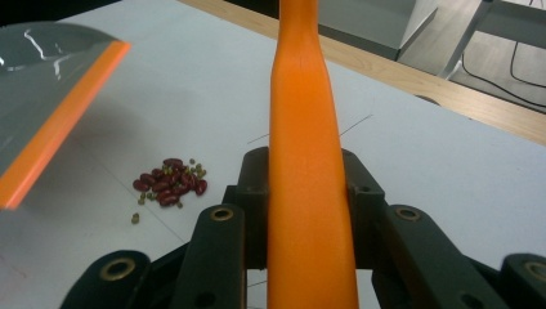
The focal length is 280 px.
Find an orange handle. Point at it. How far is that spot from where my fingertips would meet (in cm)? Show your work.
Where the fingertips would meet: pixel (294, 170), depth ≈ 11.2 cm
Orange handle: pixel (312, 277), depth ≈ 6.8 cm
Ahead = object depth - fingertip depth = 6.8 - 11.2 = -4.4 cm
Right of the fingertips ≈ 0.1 cm
Down from the fingertips ≈ 2.4 cm
Straight-line distance = sqrt(ahead^2 + right^2 + down^2) = sqrt((-4.4)^2 + 0.1^2 + 2.4^2) = 5.0 cm
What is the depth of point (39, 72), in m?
0.254
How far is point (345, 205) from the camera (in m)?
0.079
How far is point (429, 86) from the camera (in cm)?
39.1
